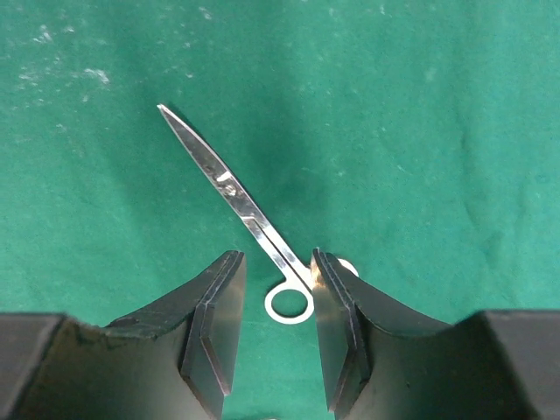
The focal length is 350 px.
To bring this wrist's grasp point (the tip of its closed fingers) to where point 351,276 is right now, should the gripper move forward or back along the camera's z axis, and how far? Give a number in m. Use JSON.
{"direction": "back", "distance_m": 0.042}

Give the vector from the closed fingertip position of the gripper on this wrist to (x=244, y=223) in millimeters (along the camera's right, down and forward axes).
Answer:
(-14, -11, 23)

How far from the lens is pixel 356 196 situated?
0.557ft

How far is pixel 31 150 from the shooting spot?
15.1cm

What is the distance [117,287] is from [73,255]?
0.089 feet

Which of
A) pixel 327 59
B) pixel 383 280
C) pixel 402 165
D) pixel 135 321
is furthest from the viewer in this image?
pixel 383 280

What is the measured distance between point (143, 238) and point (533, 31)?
0.198 m

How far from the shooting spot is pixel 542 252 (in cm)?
18.8

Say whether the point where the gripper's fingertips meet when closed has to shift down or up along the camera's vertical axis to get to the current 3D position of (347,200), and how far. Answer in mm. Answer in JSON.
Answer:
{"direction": "up", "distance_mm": 23}

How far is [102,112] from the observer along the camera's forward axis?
0.146 meters

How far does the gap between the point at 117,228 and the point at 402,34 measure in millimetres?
156

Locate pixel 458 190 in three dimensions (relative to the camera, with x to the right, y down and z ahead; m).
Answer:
(0.090, -0.009, 0.171)

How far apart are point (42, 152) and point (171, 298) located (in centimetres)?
11.0

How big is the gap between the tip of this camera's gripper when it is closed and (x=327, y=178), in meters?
0.045

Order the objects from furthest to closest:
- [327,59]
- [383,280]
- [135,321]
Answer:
[383,280] → [327,59] → [135,321]

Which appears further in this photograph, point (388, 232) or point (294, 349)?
point (294, 349)

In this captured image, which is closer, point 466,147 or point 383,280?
point 466,147

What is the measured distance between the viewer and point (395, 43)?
14.2cm

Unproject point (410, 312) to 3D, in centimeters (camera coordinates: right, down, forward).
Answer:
(3.0, 2.4, 7.8)

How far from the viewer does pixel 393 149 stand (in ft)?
0.528

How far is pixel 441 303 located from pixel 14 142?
23.2 cm

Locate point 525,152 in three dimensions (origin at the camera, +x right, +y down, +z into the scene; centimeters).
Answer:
(11.9, -2.7, 16.5)

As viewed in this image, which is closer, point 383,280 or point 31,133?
point 31,133

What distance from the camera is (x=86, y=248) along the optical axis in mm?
172

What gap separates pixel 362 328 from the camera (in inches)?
2.65

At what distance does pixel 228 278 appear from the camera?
117mm

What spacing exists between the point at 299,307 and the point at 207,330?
11.6 cm
